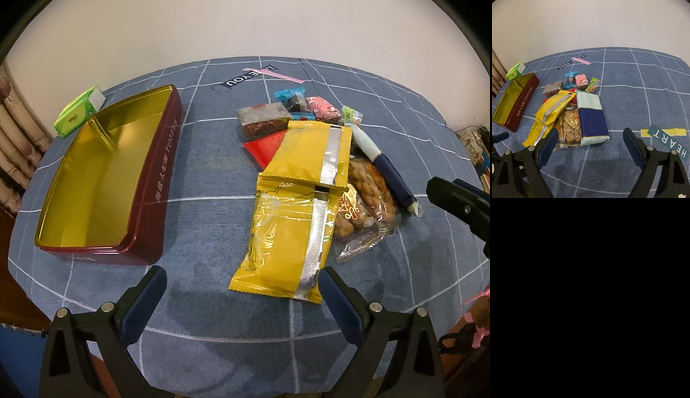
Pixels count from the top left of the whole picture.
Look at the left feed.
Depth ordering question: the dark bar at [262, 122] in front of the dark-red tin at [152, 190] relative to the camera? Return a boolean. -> false
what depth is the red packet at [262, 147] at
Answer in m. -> 0.191 metres
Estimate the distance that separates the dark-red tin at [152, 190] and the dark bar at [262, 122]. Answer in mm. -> 136 millimetres
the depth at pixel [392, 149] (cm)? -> 19.8 centimetres
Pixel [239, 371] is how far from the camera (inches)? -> 4.2 inches
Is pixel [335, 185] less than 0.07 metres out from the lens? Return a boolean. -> false
